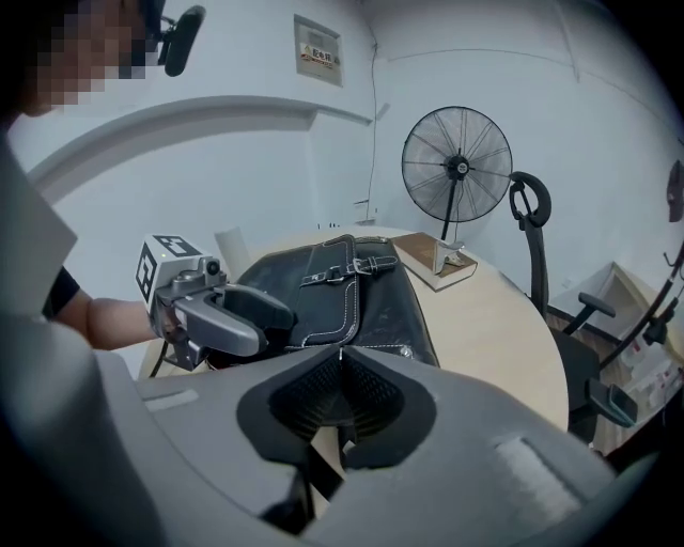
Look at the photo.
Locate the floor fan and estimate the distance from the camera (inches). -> (456,165), 32.8 in
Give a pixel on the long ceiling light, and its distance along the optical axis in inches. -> No long ceiling light in this image
